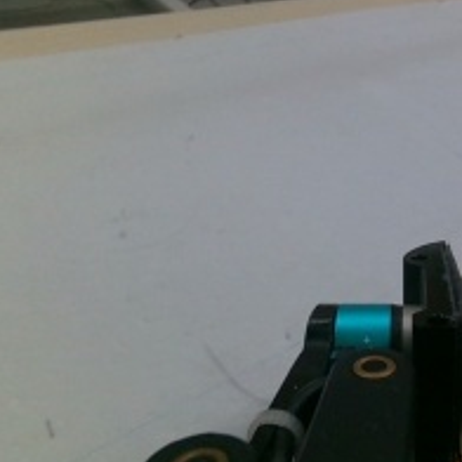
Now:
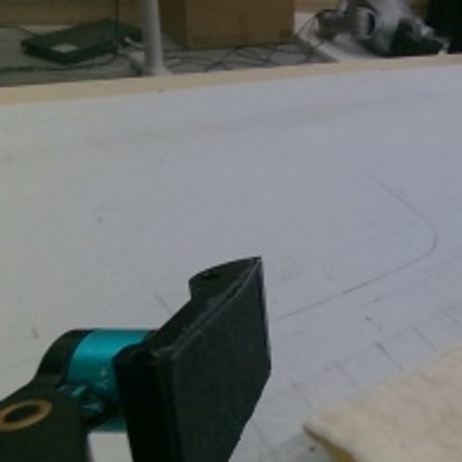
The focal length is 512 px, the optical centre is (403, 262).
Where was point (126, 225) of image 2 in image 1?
[156, 240]
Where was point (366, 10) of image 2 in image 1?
out of view
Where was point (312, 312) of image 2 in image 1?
hidden
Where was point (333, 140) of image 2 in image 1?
[399, 100]
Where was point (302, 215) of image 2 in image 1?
[380, 214]
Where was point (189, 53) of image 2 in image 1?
out of view
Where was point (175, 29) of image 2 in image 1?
out of view
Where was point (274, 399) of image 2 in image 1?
out of view
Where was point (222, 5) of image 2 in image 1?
out of view
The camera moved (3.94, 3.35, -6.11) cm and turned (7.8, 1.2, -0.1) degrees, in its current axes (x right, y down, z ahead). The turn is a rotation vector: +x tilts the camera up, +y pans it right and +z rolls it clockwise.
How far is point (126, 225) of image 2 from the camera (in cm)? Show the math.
In image 1: (156, 240)
Lens distortion: small
Corrected for the turn = (156, 240) rotated by (-7.8, -1.2, 0.1) degrees = (142, 310)
Disparity in y = 310 - 225 = 85 px
Pixels from centre = 310 - 262 = 48 px
Depth = (focal length * move down - pixels from centre * move ahead) / disparity = (512 * 3.35 - 48 * (-6.11)) / 85 = (1715.2 - (-293.28)) / 85 = 2008.48 / 85 = 23.6 cm
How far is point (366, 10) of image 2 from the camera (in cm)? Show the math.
In image 1: out of view, so can't triangulate
Estimated depth: about 231.5 cm
